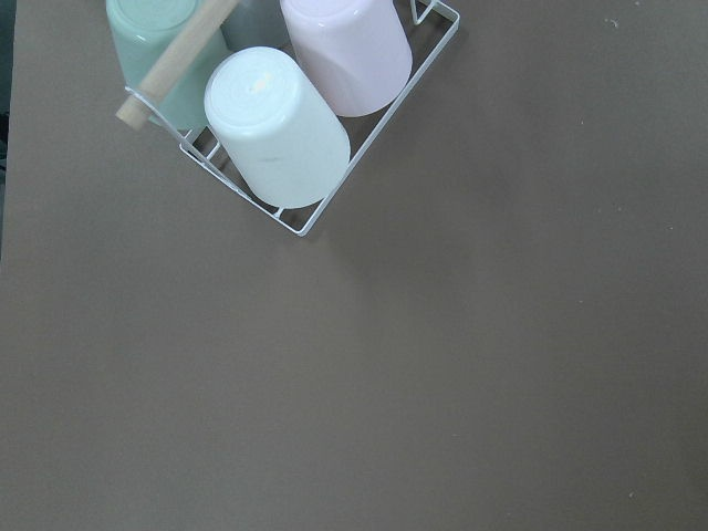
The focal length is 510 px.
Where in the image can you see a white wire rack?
(299,231)

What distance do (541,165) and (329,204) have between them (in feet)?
0.568

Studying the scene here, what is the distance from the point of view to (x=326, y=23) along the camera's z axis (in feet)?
0.908

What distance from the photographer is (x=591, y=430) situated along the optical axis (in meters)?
0.382

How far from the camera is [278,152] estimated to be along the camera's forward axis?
0.927 feet

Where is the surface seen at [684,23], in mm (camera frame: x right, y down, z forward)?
(268, -199, 416)

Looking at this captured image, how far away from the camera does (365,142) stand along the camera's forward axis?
1.393 ft

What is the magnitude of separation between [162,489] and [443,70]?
408 mm

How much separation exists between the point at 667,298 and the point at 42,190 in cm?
52.1

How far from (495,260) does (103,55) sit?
15.19 inches

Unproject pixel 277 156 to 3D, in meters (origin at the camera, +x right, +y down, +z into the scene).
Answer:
(-0.043, -0.062, 0.285)

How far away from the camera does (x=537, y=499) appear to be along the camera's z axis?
0.380 meters

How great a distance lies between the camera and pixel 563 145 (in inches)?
16.20

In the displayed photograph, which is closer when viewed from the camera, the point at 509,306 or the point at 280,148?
the point at 280,148

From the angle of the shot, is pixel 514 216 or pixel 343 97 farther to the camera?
pixel 514 216

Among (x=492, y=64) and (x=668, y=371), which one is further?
(x=492, y=64)

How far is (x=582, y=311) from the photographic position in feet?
1.293

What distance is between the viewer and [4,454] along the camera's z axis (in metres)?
0.420
